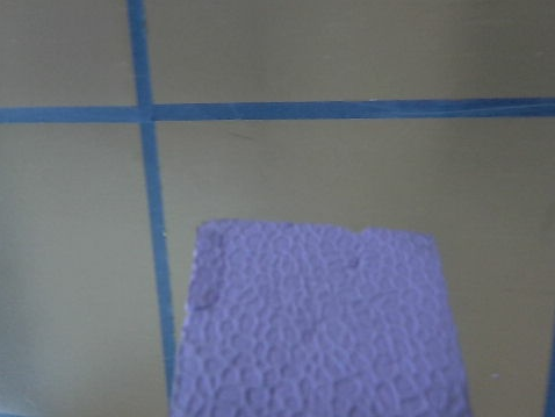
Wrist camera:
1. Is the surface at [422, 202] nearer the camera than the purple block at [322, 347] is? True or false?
False
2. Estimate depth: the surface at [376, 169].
0.306 m
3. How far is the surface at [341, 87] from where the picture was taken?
0.297 m
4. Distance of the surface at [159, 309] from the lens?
0.360 m
